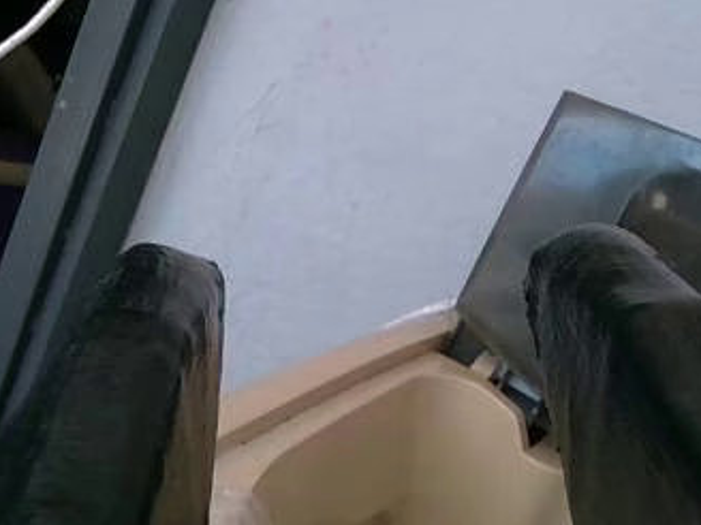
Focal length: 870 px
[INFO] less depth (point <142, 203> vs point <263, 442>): point <263, 442>
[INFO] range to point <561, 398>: 10.0 centimeters
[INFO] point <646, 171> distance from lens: 45.0 centimeters
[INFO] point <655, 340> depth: 7.3 centimeters
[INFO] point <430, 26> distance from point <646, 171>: 28.1 centimeters
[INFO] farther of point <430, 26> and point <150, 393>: point <430, 26>
